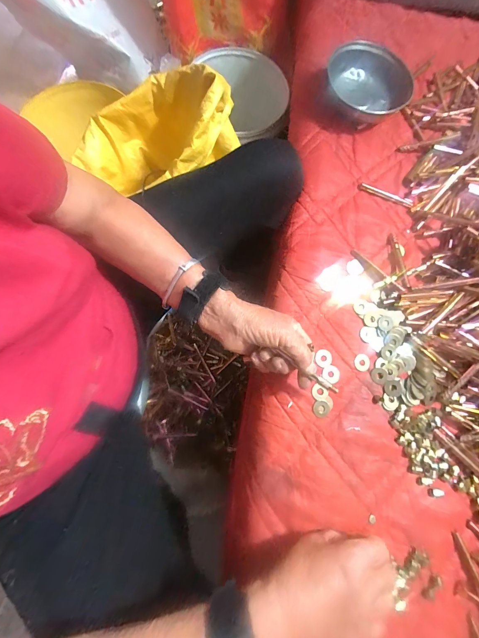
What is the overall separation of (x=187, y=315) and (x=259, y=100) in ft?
2.851

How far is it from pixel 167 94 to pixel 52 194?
436 mm

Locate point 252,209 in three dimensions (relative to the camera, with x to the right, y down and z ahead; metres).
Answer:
(0.022, -0.174, 0.426)

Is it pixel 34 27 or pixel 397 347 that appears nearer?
pixel 397 347

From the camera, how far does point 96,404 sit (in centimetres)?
34.8

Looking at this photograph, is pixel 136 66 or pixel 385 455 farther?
pixel 136 66

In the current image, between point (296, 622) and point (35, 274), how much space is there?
0.351m

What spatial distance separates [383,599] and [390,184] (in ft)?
1.685

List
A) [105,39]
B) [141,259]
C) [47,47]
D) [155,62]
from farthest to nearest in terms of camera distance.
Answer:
[47,47] > [155,62] > [105,39] > [141,259]

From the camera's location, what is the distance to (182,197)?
43.2 cm

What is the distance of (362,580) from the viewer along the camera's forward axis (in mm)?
295

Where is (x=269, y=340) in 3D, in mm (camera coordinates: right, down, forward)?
(35, 18, 315)

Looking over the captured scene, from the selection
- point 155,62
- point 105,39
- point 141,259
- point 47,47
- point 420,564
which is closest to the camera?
point 141,259

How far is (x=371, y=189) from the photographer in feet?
1.408

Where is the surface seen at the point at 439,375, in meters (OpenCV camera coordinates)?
(0.277, 0.073, 0.392)

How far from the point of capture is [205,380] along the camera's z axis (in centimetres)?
69.8

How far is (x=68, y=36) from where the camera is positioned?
70.2 centimetres

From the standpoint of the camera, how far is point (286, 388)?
38.4 centimetres

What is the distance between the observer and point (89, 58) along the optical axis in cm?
76.7

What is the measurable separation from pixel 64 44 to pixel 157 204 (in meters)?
0.757

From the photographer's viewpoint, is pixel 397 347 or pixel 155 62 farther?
pixel 155 62

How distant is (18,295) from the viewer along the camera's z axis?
0.722ft

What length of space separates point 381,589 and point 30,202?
47.7cm
